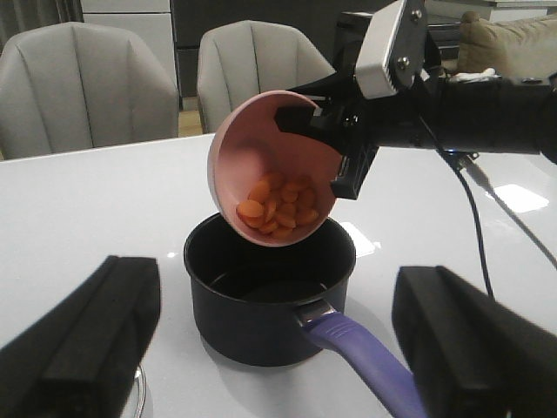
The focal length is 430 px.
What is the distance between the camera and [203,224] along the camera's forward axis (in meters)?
0.457

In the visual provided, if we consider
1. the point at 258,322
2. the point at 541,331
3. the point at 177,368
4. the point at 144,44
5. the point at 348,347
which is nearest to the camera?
the point at 541,331

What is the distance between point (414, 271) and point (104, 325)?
70mm

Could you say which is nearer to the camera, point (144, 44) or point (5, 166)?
point (5, 166)

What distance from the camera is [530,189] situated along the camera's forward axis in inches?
28.99

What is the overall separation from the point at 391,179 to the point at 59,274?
53.3 cm

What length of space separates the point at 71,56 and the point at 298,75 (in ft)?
2.206

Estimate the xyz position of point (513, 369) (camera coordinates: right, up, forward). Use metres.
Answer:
(0.040, -0.031, 0.073)

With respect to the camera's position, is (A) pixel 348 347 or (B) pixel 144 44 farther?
(B) pixel 144 44

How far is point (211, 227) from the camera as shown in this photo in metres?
0.467

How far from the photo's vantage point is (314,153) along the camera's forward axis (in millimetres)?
406

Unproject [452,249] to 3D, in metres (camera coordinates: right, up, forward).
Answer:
(0.231, -0.079, 0.570)

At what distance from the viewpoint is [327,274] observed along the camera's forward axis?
47.6cm

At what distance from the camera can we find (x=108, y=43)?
122.3 cm

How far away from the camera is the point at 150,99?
1233 mm

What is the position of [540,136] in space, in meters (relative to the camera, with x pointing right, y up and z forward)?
(0.180, 0.037, 0.296)

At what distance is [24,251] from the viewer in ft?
1.810

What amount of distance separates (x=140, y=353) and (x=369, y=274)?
45.1cm

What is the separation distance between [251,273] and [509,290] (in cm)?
30.3

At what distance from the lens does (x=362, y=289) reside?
1.627 ft

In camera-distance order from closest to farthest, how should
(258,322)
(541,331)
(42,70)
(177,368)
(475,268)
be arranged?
(541,331), (258,322), (177,368), (475,268), (42,70)

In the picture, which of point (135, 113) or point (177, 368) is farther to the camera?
point (135, 113)

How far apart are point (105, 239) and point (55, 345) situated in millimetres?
538
